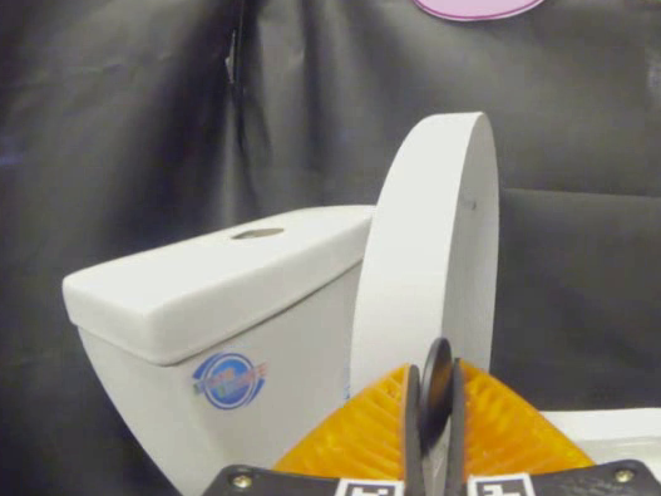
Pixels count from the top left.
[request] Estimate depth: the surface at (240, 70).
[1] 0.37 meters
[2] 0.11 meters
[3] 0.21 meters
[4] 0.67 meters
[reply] 4
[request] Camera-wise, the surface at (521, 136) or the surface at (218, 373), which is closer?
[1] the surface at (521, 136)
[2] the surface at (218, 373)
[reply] 2
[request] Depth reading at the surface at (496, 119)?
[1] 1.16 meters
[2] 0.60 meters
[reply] 2
